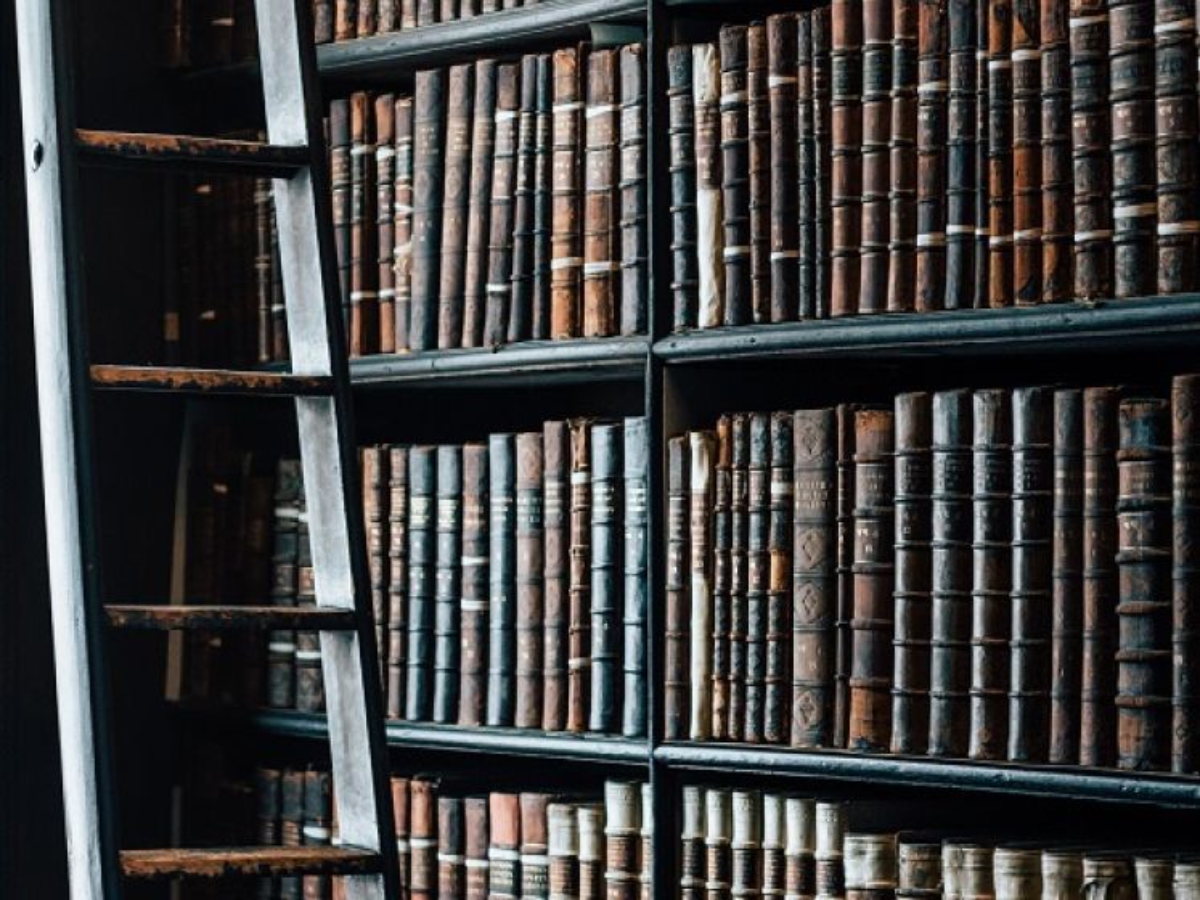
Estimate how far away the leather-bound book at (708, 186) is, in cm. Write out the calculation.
Edges: (705, 43), (710, 327)
Physical size ~ 29.9 cm
Apparent size = sqrt((710 - 705)**2 + (327 - 43)**2) = 284 px
Focal length ~ 2360 px
Depth = focal length * physical size / apparent size = 2360 * 29.9 / 284 = 248.5 cm
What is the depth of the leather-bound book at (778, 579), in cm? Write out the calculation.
Edges: (782, 414), (778, 743)
Physical size ~ 33.6 cm
Apparent size = sqrt((782 - 778)**2 + (743 - 414)**2) = 329 px
Depth = focal length * physical size / apparent size = 2360 * 33.6 / 329 = 241.0 cm
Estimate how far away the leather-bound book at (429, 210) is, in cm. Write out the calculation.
Edges: (431, 70), (422, 350)
Physical size ~ 32.5 cm
Apparent size = sqrt((431 - 422)**2 + (350 - 70)**2) = 280 px
Depth = focal length * physical size / apparent size = 2360 * 32.5 / 280 = 273.9 cm
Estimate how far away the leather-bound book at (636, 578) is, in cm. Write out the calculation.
Edges: (636, 417), (634, 737)
Physical size ~ 34.4 cm
Apparent size = sqrt((636 - 634)**2 + (737 - 417)**2) = 320 px
Depth = focal length * physical size / apparent size = 2360 * 34.4 / 320 = 253.7 cm
